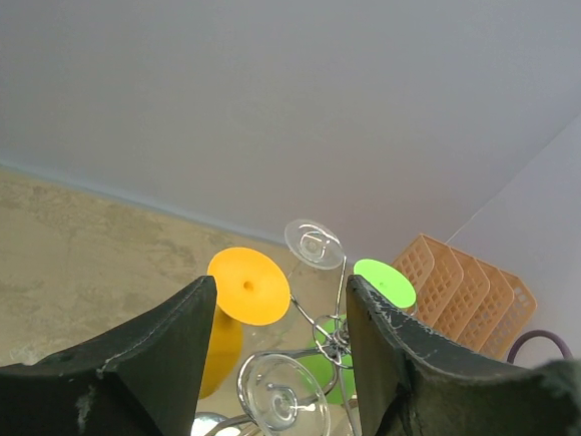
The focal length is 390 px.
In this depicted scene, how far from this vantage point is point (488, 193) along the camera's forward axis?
1031mm

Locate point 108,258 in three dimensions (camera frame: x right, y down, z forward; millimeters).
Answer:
(-316, 70, 684)

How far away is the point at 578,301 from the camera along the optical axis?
0.799 metres

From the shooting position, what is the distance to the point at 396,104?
31.43 inches

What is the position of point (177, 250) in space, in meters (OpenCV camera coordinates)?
(-0.224, 0.064, 0.783)

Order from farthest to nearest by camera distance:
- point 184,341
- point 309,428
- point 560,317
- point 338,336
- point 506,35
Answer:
point 560,317
point 506,35
point 338,336
point 309,428
point 184,341

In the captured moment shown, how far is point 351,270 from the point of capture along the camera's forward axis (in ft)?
3.502

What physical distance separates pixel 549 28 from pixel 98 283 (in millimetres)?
959

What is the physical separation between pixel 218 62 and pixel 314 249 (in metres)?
0.439

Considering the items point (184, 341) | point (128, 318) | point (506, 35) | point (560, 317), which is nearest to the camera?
point (184, 341)

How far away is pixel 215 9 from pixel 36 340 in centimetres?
55.6

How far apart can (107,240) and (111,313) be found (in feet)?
0.514

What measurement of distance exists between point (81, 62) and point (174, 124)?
0.178m

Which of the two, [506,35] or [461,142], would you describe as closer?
[506,35]

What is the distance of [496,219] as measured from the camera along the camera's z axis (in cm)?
101.8

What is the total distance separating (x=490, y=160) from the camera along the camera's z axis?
0.952 meters

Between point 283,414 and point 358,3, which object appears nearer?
point 283,414

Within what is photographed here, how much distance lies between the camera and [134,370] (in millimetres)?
75

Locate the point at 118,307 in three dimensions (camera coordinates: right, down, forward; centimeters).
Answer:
(-27.4, 14.2, 62.7)

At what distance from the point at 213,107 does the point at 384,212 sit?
0.509 m

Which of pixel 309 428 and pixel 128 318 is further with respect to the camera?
pixel 128 318

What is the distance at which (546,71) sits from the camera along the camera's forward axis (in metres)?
0.808

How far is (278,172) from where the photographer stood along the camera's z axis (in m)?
0.860
